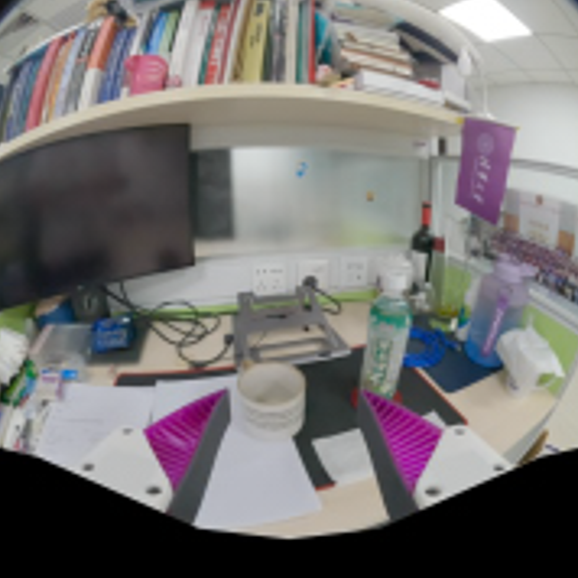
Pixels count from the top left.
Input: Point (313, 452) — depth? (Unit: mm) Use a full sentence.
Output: Along the camera's viewing axis, point (313, 452) is 340 millimeters out.
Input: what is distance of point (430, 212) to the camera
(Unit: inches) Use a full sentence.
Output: The camera sees point (430, 212) at a depth of 27.0 inches.
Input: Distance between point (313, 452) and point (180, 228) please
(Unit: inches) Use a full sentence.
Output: From point (313, 452) to point (180, 228) it is 19.5 inches.
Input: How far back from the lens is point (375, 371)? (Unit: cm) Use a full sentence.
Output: Looking through the camera, point (375, 371) is about 38.7 centimeters away.
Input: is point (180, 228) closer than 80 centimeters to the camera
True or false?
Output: true
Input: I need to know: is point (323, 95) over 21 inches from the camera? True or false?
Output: false
